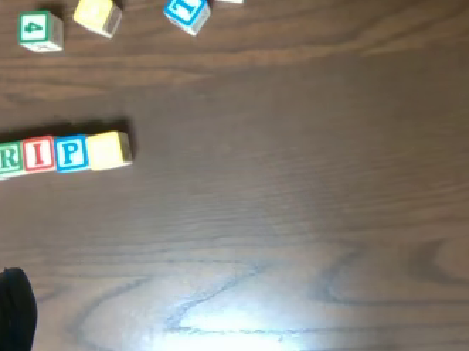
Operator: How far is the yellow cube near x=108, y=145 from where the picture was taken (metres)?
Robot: 0.412m
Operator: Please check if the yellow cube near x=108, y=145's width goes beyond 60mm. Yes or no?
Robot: no
